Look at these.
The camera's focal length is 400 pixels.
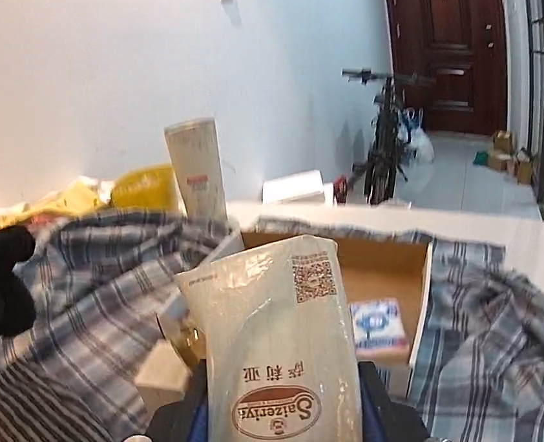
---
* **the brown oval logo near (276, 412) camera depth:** 93mm.
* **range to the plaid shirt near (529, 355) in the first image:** 277mm.
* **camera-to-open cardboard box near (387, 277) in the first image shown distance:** 430mm.
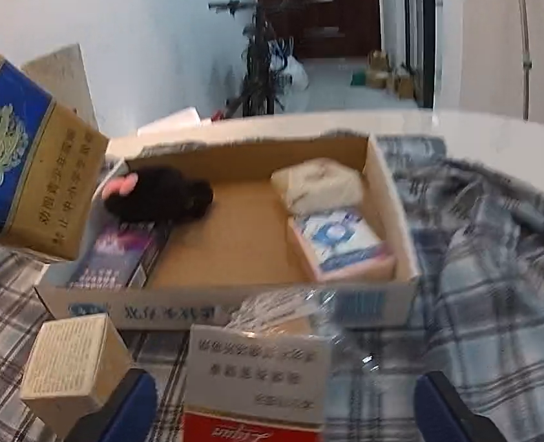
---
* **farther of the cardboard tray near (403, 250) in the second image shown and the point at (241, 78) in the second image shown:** The point at (241, 78) in the second image shown.
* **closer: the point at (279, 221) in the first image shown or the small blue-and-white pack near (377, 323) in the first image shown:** The small blue-and-white pack near (377, 323) in the first image shown.
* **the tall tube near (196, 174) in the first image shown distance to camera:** 611mm.
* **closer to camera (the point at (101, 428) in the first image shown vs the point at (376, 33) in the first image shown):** The point at (101, 428) in the first image shown.
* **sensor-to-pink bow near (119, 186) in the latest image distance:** 296mm.
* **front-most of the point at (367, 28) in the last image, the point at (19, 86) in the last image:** The point at (19, 86) in the last image.
